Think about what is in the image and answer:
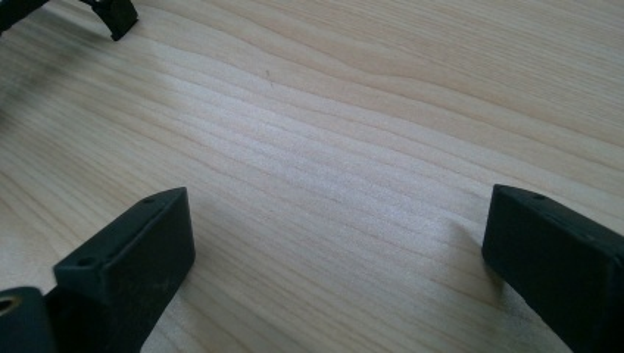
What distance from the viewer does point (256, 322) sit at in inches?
3.95

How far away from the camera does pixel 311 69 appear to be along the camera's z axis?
0.143m

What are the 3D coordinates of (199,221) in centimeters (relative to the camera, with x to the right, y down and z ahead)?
(-4.0, 1.6, 11.6)

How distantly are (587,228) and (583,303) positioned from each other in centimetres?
1.5

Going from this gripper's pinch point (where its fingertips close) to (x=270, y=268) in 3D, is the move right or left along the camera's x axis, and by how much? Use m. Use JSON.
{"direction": "left", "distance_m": 0.023}

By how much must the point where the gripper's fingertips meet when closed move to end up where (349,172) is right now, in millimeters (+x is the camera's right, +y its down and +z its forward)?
(6, -10, 10)

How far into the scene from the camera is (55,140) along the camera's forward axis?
0.131 meters

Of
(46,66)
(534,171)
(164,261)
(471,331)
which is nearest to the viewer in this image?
(164,261)

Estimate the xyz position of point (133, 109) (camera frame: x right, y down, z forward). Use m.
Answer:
(-0.076, -0.029, 0.136)

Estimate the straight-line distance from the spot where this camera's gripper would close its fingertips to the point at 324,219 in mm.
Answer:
8

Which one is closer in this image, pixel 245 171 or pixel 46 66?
pixel 245 171

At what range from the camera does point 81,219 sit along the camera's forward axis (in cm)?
11.6

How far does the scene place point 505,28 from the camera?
149mm

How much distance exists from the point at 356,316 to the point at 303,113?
0.261 feet

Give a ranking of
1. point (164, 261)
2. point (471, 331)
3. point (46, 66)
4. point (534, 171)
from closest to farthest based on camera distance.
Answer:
1. point (164, 261)
2. point (471, 331)
3. point (534, 171)
4. point (46, 66)

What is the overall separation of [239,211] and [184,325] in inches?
1.59

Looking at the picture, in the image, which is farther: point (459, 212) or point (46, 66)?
point (46, 66)

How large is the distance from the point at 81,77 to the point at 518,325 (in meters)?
0.198

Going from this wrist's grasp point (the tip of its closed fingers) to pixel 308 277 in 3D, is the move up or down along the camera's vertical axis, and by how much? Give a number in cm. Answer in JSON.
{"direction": "down", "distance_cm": 2.5}

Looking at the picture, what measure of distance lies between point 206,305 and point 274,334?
2.4cm

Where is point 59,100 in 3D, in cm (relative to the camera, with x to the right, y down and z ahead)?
(-11.0, -3.4, 13.9)

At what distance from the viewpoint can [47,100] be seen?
139 millimetres

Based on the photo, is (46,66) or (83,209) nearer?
(83,209)

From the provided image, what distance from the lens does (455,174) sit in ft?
0.395

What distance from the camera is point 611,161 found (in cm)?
12.1

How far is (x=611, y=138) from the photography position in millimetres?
125

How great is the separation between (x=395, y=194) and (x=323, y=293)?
4.4 cm
